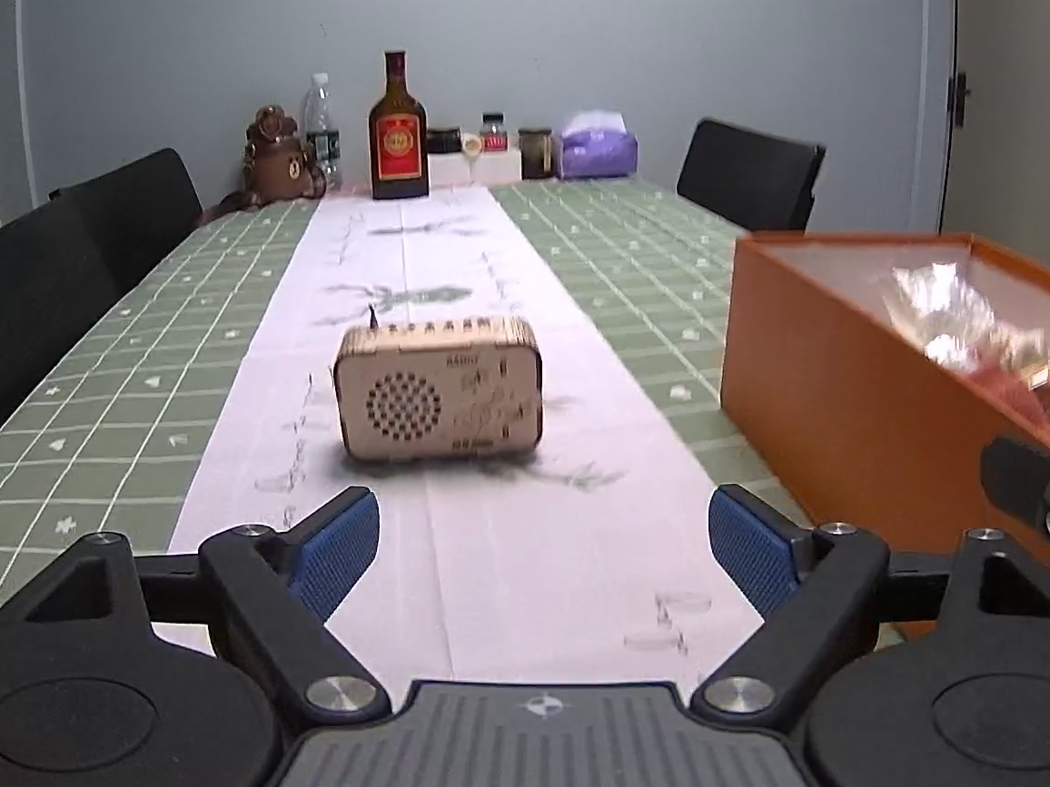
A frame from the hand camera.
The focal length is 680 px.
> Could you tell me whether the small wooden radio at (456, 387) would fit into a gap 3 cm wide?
No.
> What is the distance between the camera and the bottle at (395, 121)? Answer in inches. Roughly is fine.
Looks like 42 in.
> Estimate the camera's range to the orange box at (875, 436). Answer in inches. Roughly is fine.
The orange box at (875, 436) sits about 11 in away.
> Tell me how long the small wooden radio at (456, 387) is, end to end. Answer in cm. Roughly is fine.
Around 11 cm, longest side.
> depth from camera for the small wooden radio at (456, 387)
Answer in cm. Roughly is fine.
Around 37 cm.
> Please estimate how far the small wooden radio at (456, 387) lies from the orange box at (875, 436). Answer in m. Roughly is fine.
About 0.22 m.
